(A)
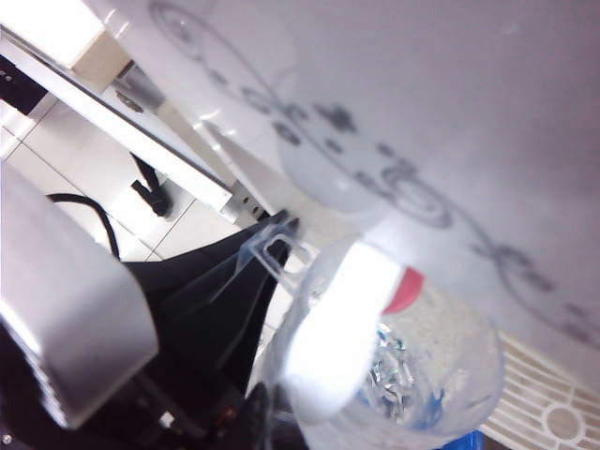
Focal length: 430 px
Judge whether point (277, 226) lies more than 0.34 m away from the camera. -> no
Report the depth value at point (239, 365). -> 0.158 m
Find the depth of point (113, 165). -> 1.259 m
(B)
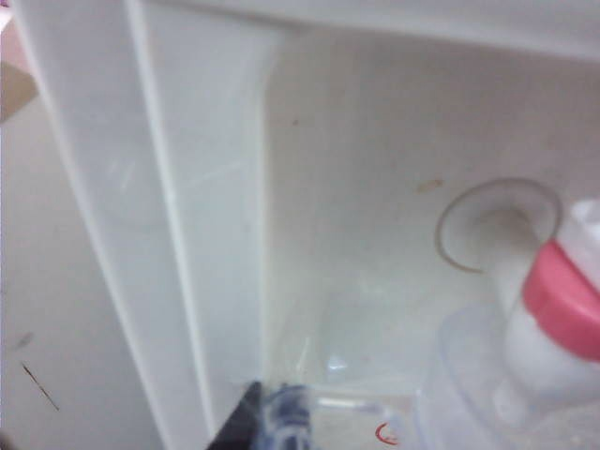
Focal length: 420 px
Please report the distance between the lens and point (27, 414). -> 0.202 m
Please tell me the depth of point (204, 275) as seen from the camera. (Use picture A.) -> 0.164 m
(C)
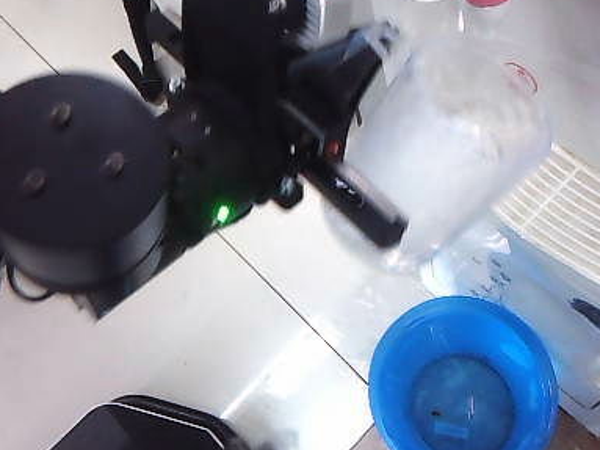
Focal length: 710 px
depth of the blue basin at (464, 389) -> 0.925 m
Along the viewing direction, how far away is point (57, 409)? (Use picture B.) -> 0.208 m
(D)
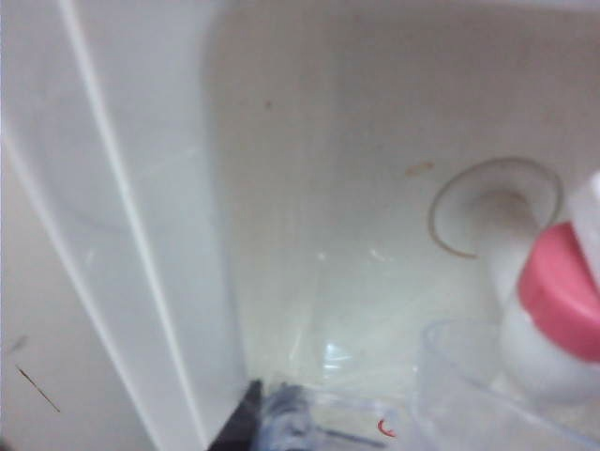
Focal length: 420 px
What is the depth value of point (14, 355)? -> 0.192 m
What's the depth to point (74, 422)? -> 0.211 m
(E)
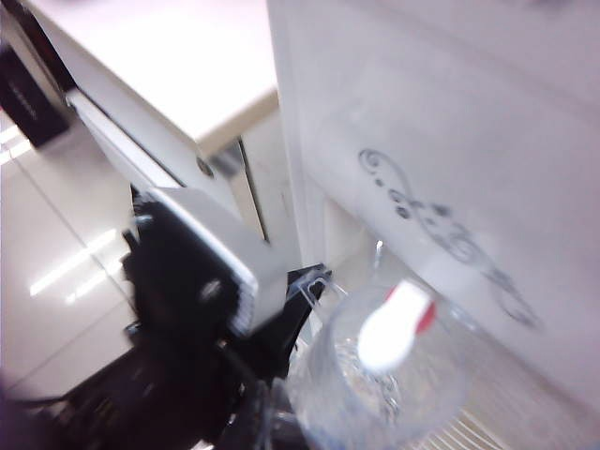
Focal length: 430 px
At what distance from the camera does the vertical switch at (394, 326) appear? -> 0.185 m
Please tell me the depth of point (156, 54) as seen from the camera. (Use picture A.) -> 0.087 m
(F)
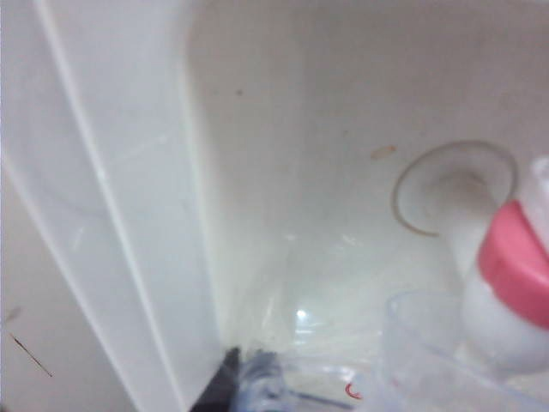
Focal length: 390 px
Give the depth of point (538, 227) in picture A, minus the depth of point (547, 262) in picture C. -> -0.425 m
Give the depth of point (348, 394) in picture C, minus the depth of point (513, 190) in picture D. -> 0.969 m
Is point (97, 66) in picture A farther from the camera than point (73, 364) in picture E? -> no
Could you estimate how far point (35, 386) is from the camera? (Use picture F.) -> 0.195 m
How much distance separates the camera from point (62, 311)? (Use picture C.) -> 1.204 m
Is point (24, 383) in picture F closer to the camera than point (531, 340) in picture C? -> yes
